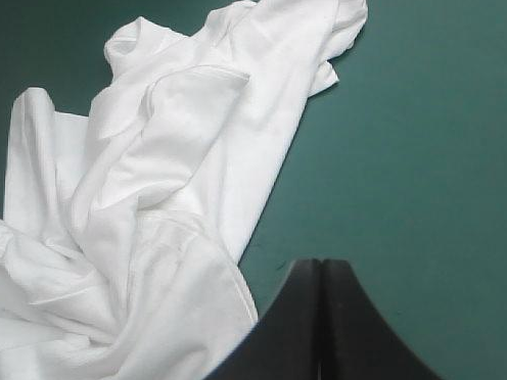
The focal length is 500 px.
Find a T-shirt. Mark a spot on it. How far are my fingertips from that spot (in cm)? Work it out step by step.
Where the fingertips would meet: at (320, 295), depth ≈ 12.2 cm
T-shirt: at (142, 198), depth ≈ 36.3 cm
Forward = object depth - fingertip depth = 36.3 - 12.2 = 24.1 cm
Right of the fingertips ≈ -12.5 cm
Down from the fingertips ≈ -0.7 cm
Total distance = √(forward² + right² + down²) = √(24.1² + (-12.5)² + (-0.7)²) = 27.2 cm
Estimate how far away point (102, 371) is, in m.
0.310
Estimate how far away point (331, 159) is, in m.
0.399
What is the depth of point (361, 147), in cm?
40.4
